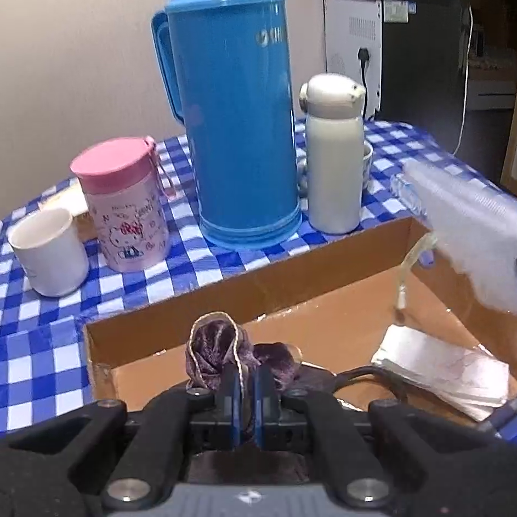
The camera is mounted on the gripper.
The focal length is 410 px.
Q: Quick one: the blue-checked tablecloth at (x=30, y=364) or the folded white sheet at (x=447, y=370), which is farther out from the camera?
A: blue-checked tablecloth
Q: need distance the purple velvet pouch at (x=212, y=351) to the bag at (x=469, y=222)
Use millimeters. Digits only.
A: 118
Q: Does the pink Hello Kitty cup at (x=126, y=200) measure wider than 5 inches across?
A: no
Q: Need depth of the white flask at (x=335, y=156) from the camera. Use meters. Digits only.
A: 0.432
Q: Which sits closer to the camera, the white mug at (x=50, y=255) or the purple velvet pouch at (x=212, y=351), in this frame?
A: purple velvet pouch
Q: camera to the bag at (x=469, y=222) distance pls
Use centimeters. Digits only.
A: 15.0
